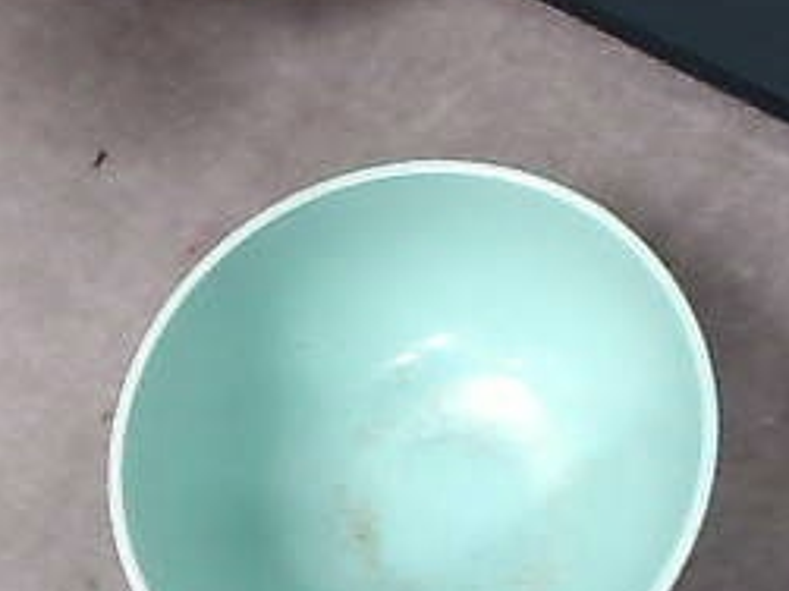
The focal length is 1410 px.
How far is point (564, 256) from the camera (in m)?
0.31
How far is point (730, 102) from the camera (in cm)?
33.5
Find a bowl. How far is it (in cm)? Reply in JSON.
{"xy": [416, 429], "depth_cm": 33.5}
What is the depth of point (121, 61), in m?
0.40
